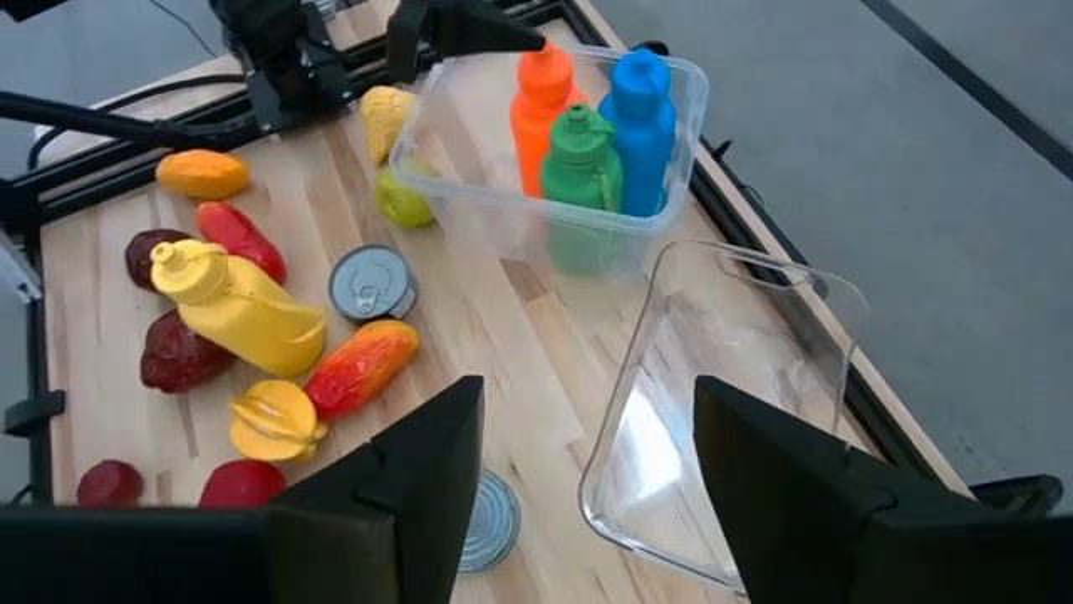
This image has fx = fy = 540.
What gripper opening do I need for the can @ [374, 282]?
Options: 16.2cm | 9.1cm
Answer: 9.1cm
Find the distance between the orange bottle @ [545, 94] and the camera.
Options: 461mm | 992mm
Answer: 461mm
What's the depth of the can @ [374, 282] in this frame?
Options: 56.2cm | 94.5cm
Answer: 56.2cm
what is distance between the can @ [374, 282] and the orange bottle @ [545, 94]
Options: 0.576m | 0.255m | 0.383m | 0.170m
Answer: 0.255m
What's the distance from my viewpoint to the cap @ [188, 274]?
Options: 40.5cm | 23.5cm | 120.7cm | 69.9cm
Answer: 40.5cm
